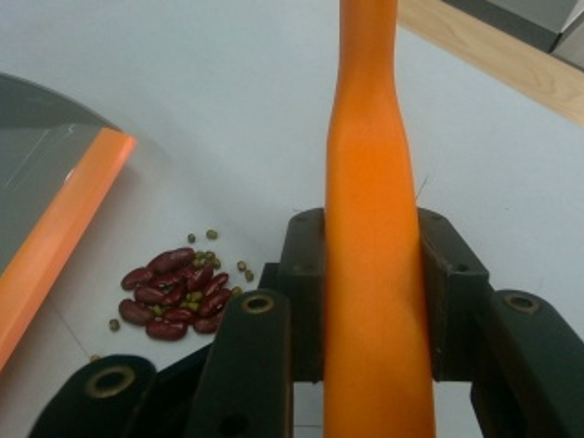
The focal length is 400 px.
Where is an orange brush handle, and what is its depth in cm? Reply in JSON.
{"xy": [376, 378], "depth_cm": 7.6}
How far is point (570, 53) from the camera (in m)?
1.45
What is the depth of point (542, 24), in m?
1.44
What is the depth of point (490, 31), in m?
0.36
